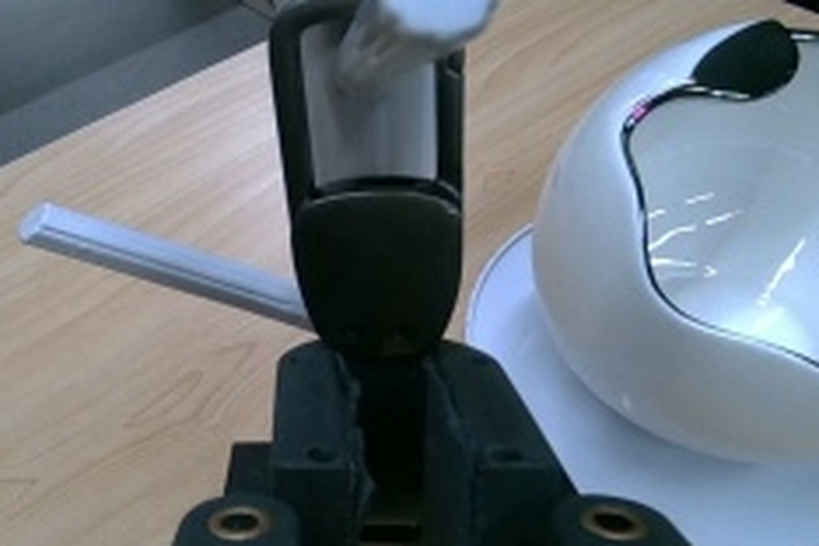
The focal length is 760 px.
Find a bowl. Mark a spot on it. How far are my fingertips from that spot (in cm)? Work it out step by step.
Where the fingertips would meet: pixel (369, 411), depth ≈ 11.4 cm
Bowl: pixel (782, 229), depth ≈ 26.5 cm
Forward = object depth - fingertip depth = 26.5 - 11.4 = 15.1 cm
Right of the fingertips ≈ 15.8 cm
Down from the fingertips ≈ -5.4 cm
Distance = √(forward² + right² + down²) = √(15.1² + 15.8² + (-5.4)²) = 22.5 cm
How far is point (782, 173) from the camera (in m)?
0.259
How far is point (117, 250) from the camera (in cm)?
11.9
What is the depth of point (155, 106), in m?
0.423
